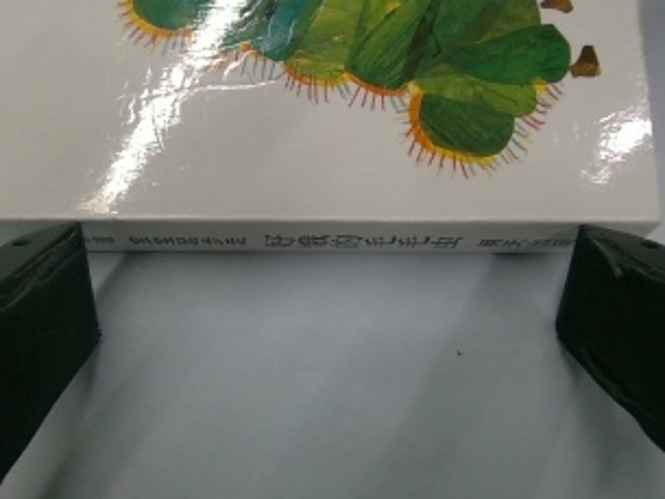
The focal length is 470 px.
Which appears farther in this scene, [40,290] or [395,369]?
[395,369]

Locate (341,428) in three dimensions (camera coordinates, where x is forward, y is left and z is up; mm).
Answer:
(87, -1, -33)

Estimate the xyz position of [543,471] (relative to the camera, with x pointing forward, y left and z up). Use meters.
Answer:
(0.087, -0.038, -0.040)

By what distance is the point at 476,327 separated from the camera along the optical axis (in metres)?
0.096

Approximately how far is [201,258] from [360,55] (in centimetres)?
5.2

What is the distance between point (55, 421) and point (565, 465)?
9.3 cm

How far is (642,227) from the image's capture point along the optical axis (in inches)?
3.35

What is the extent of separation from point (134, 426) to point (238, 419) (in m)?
0.019

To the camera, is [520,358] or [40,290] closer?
[40,290]

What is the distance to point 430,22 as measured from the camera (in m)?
0.096

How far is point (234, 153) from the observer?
87 millimetres

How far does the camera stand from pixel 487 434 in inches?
3.50

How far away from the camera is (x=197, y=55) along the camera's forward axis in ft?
0.273

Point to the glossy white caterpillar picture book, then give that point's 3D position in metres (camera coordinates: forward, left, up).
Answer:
(315, 118), at (0.090, 0.003, 0.025)

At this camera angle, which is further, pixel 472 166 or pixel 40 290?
pixel 472 166

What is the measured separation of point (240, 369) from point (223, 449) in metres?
0.015

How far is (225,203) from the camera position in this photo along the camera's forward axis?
8.0 centimetres

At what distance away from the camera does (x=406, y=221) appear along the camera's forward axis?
0.088 m
